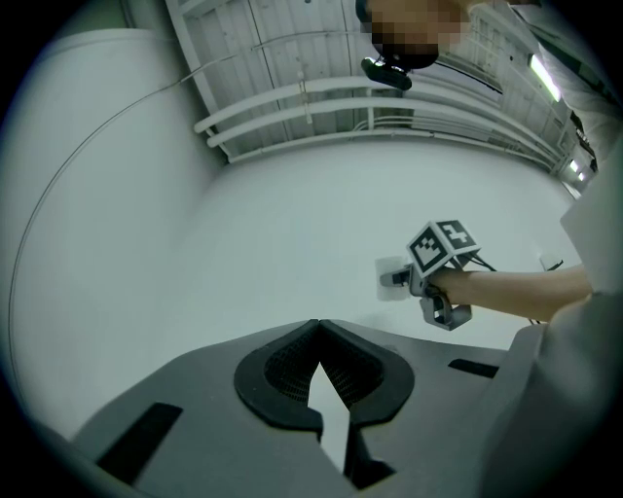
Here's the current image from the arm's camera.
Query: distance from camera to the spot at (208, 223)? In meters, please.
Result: 0.799 m.
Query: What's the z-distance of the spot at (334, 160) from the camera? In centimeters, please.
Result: 94.4 cm.
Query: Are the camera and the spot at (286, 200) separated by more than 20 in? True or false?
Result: True.
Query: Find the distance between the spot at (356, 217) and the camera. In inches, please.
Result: 24.6 in.
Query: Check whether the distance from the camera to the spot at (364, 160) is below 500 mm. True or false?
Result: False.
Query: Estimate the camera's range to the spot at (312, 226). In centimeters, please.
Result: 63.8 cm.
